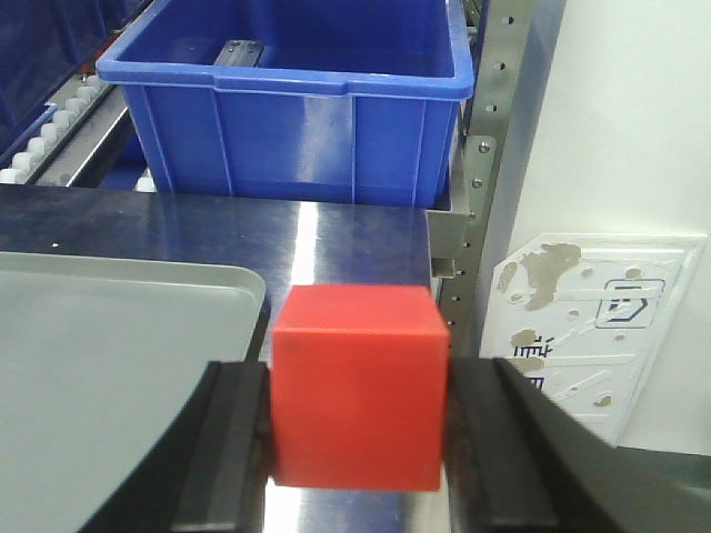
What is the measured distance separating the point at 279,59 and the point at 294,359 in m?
0.85

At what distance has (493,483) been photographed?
0.272ft

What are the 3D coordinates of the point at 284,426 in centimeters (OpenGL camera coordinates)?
(-1.4, -3.4, -10.5)

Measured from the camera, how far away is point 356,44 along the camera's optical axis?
2.952ft

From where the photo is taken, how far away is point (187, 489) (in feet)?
0.26

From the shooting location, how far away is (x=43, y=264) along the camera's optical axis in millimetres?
453

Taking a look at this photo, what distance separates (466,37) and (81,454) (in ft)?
1.62

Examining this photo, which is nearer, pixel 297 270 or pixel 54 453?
pixel 54 453

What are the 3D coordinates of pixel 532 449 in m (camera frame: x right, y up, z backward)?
(0.028, -0.032, -0.088)

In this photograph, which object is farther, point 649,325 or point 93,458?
point 649,325

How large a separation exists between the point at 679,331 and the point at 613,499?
39.03 inches

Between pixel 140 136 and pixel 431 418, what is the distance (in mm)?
525

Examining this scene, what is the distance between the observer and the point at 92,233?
51.7cm

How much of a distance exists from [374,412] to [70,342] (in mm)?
360

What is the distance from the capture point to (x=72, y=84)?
0.82 m

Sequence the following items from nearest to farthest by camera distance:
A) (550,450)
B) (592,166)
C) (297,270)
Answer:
1. (550,450)
2. (297,270)
3. (592,166)

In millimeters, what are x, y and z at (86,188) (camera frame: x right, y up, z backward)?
(-284, 62, -584)

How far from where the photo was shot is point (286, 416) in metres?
0.10

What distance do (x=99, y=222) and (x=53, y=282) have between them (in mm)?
100

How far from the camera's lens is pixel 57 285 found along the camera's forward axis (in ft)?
1.46

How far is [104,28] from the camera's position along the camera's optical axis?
0.90 meters

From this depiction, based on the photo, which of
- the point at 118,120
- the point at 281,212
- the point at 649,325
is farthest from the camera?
the point at 649,325

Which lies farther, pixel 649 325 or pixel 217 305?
pixel 649 325
